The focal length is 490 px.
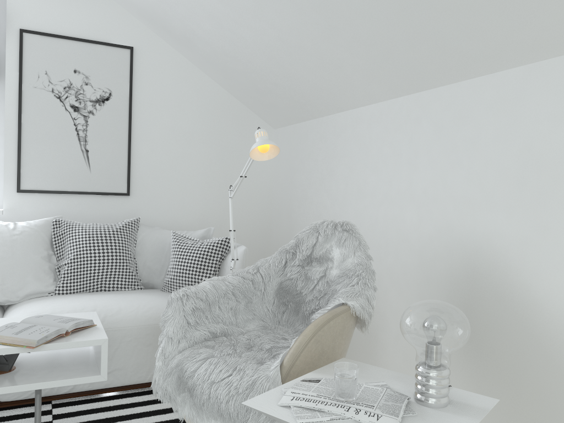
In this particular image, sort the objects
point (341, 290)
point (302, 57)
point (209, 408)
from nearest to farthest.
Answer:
point (209, 408) → point (341, 290) → point (302, 57)

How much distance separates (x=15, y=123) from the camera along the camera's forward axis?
322 centimetres

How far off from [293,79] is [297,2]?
0.74 m

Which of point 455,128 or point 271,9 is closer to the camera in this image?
point 455,128

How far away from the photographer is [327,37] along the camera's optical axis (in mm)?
2486

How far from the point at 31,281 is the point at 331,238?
5.71 ft

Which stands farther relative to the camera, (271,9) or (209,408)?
(271,9)

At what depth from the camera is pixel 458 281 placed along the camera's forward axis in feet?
7.34

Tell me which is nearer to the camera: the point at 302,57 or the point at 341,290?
the point at 341,290

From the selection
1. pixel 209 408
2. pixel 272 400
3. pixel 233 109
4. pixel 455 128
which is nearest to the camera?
pixel 272 400

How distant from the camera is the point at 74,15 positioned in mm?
3346

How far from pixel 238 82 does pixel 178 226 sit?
46.1 inches

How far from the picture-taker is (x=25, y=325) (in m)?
1.83

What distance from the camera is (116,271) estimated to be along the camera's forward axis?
2.94 m

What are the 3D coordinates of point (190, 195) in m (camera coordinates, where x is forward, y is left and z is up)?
(3.75, 0.70, 0.12)

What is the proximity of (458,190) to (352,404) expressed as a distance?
131 cm

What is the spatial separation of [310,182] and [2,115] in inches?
84.5

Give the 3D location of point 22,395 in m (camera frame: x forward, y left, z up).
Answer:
(2.33, 1.24, -0.88)

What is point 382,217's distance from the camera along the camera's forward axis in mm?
2745

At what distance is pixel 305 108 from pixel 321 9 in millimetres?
1082

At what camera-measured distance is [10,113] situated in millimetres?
3201

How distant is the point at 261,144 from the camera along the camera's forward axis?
6.98ft

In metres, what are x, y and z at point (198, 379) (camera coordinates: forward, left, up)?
(1.73, 0.30, -0.60)
